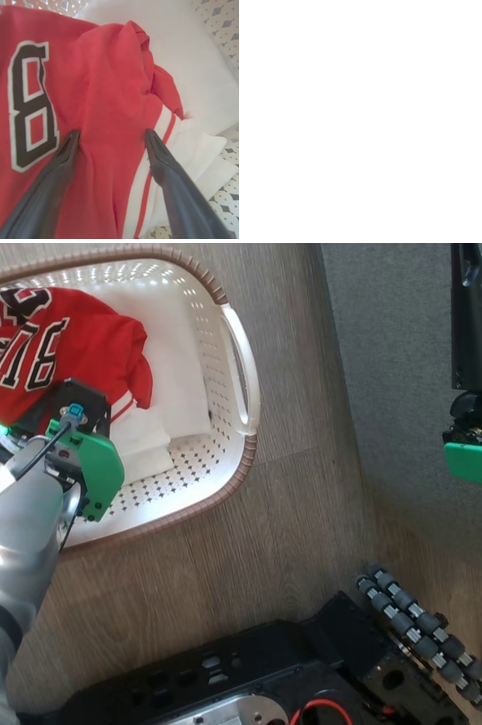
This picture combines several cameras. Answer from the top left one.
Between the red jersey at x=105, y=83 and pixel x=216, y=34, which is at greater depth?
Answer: pixel x=216, y=34
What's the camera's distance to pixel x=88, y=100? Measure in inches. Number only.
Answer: 3.7
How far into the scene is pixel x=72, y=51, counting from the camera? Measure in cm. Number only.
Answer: 9.9
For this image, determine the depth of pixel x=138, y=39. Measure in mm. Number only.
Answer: 111
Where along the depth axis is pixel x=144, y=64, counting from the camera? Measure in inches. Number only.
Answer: 4.5
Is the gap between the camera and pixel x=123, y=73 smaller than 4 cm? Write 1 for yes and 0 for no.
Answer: 0
